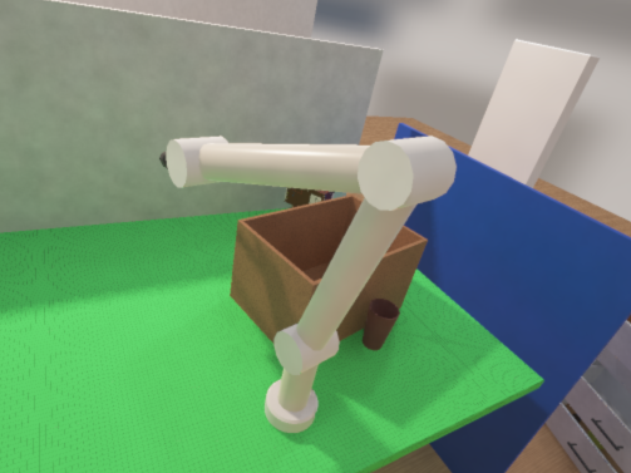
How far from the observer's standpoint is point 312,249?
112.8 cm

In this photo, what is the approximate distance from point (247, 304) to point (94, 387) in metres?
0.350

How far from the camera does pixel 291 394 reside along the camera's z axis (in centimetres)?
69.7

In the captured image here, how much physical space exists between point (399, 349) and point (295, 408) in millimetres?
343

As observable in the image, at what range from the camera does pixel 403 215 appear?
461 millimetres

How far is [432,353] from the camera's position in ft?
3.189

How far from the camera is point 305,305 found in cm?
77.5

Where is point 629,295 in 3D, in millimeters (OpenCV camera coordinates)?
(740, 139, 974)

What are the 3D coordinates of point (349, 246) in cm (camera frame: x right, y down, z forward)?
(4.2, 1.3, 50.6)

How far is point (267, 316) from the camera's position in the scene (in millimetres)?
888

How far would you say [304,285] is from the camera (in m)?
0.764

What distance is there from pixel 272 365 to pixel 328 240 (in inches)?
16.81

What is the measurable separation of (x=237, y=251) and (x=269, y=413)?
0.362 metres

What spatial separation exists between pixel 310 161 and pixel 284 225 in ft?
1.684

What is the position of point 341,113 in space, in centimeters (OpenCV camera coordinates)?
(8.8, -42.0, 137.2)

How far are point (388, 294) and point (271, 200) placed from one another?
605mm

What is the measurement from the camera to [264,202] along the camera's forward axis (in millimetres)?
1408

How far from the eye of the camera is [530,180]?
190.3 cm
